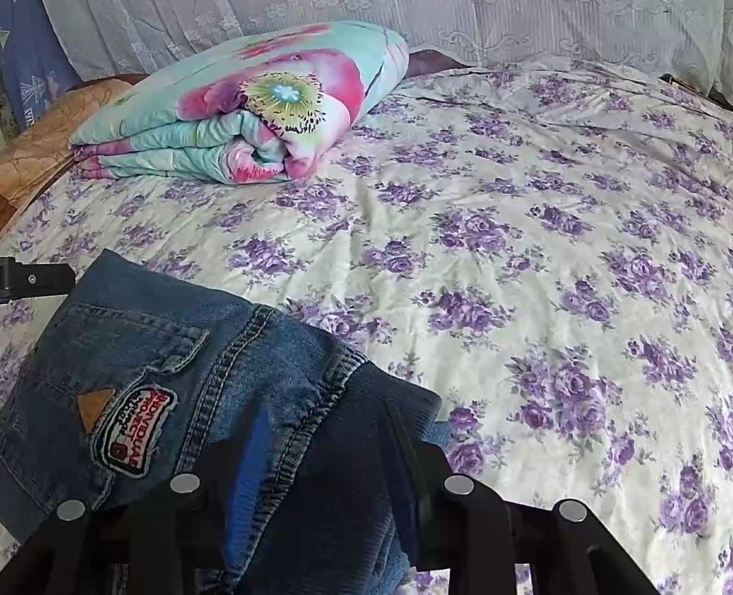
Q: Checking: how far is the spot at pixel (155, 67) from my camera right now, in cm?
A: 71.9 centimetres
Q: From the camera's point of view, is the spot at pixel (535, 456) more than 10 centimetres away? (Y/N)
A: Y
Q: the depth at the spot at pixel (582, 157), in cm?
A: 43.9 centimetres
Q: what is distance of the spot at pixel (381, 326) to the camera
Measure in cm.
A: 26.0 centimetres
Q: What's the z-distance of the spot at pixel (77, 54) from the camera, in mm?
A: 667 millimetres
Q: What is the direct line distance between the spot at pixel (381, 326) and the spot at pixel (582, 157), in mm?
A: 393 millimetres
